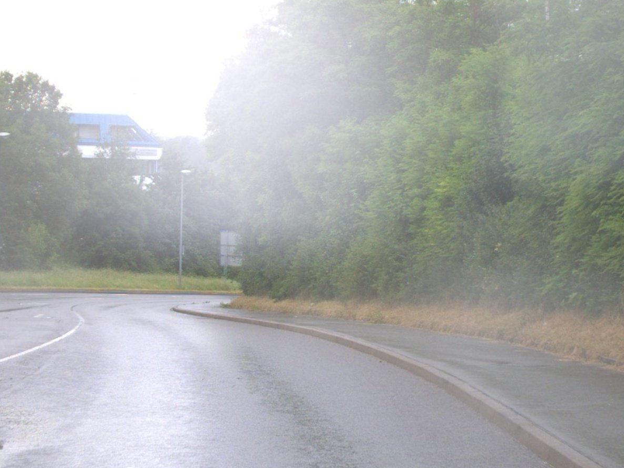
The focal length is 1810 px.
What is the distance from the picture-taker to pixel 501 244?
3393 cm

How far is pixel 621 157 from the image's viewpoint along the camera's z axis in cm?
2561

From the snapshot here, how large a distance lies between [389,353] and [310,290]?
103 ft

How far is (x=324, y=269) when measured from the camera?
180 ft

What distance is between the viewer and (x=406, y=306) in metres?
43.4

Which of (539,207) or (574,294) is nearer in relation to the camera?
(574,294)

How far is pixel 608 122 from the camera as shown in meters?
26.0

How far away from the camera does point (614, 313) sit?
2650cm

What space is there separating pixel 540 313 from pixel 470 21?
22.6 m

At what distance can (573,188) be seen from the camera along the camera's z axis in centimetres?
2856

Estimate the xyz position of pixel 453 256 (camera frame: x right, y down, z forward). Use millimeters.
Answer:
(3057, 494, 38950)

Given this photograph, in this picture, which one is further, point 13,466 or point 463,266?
point 463,266

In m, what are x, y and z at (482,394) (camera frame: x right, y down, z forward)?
(1.68, 1.57, 17.77)

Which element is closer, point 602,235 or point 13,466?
point 13,466

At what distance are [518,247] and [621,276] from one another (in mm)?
6339

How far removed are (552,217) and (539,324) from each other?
193cm

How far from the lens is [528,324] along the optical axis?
1173 inches

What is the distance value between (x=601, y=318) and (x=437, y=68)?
103ft

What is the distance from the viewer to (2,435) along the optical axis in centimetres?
1371

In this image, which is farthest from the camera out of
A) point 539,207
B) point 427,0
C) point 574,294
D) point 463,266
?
point 427,0

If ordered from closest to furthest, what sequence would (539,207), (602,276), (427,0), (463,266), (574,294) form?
(602,276) < (574,294) < (539,207) < (463,266) < (427,0)

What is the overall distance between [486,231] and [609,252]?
948 cm

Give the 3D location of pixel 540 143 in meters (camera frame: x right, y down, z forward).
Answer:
(4.10, -1.62, 32.27)
